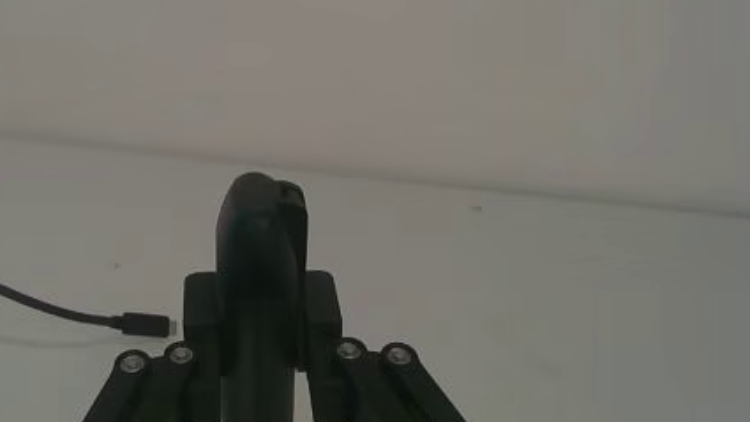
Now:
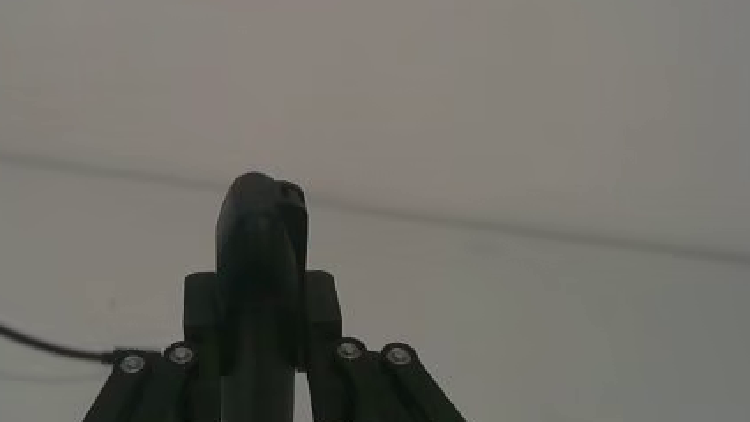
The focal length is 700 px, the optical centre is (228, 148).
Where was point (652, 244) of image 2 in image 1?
[641, 206]
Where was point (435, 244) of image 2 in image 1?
[431, 208]
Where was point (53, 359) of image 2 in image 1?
[61, 321]
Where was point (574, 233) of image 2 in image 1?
[566, 197]
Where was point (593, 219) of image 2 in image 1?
[585, 182]
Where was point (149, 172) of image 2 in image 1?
[147, 144]
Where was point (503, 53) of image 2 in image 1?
[496, 19]
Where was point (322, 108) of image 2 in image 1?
[318, 77]
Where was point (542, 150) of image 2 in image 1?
[535, 115]
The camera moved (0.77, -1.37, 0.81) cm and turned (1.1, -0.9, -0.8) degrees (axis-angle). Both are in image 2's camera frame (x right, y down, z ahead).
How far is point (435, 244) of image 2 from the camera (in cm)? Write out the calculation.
In image 1: (431, 208)
Lens distortion: small
Corrected for the turn = (431, 208) rotated by (-1.1, 0.9, 0.8) degrees = (442, 225)
Shift in y = 225 - 244 = -19 px
Pixels from centre = 225 - 148 = 77 px
Depth = (focal length × move down - pixels from centre × move ahead) / shift = (700 × (-1.37) - 77 × 0.81) / (-19) = (-959 - 62.37) / (-19) = -1021.37 / (-19) = 53.8 cm
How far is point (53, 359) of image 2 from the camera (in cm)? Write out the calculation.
In image 1: (61, 321)
Lens distortion: small
Corrected for the turn = (61, 321) rotated by (-1.1, 0.9, 0.8) degrees = (69, 332)
Shift in y = 332 - 359 = -27 px
Pixels from centre = 332 - 148 = 184 px
Depth = (focal length × move down - pixels from centre × move ahead) / shift = (700 × (-1.37) - 184 × 0.81) / (-27) = (-959 - 149.04) / (-27) = -1108.04 / (-27) = 41.0 cm
